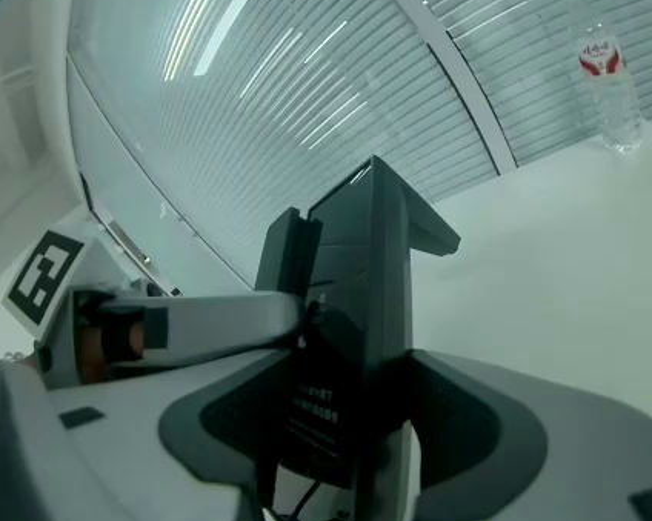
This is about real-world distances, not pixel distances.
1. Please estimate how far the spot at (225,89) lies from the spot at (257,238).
Approximately 488 mm.
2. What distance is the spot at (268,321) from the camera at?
Approximately 105 mm.
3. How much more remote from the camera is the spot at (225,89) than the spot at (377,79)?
Approximately 139 mm.
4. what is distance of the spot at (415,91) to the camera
Approximately 338 mm.
